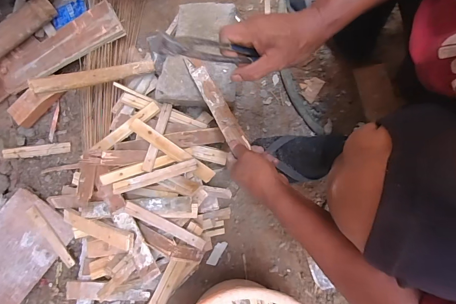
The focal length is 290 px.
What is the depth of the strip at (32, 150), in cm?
68.4
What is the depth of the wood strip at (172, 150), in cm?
58.9
